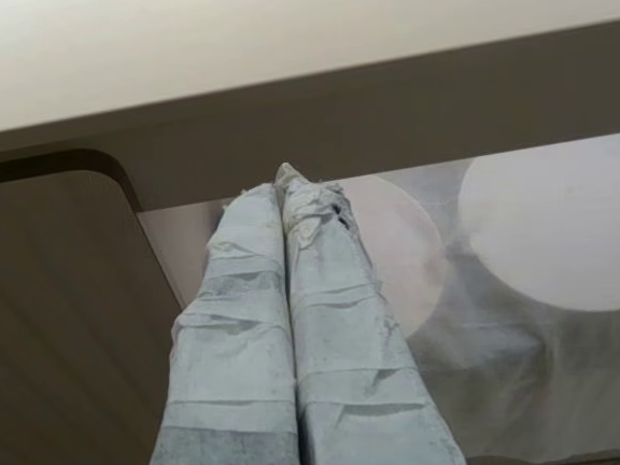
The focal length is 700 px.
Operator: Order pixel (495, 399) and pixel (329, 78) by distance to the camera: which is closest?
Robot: Pixel (329, 78).
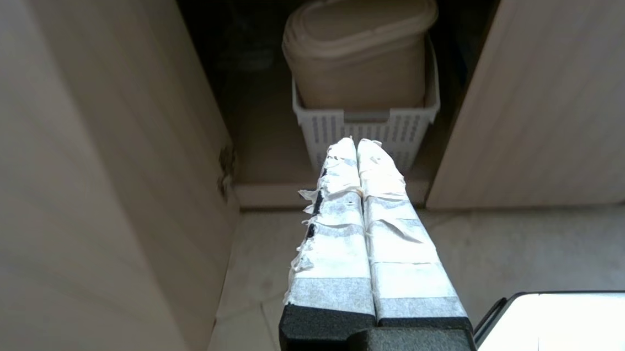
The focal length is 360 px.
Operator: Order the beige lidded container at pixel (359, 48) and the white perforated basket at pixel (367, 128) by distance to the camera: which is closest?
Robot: The beige lidded container.
